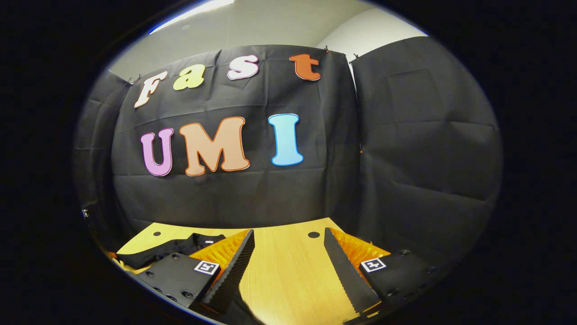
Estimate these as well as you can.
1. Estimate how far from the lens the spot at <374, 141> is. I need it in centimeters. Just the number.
71.4
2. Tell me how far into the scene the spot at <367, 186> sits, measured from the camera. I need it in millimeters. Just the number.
813
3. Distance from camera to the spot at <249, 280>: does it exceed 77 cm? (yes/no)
No
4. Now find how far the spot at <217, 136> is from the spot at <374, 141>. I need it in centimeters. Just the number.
84.3
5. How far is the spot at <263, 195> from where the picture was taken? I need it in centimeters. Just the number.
72.3
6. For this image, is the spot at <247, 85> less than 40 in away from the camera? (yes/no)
Yes
